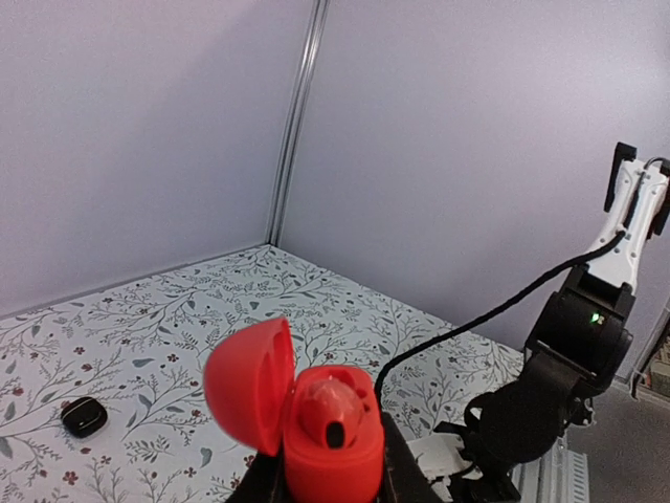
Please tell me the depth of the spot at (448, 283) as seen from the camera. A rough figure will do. Estimated at 79 cm.
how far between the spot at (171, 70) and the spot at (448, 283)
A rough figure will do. Estimated: 74 cm.
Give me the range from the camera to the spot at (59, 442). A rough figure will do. The camera is 27 cm from the spot at (59, 442).
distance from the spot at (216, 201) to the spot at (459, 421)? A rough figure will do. It's about 66 cm.
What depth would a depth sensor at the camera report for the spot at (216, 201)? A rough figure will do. Close to 79 cm.
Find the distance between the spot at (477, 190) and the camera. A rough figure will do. Close to 72 cm.
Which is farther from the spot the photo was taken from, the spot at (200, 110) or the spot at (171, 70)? It's the spot at (200, 110).
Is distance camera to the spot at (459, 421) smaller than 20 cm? no
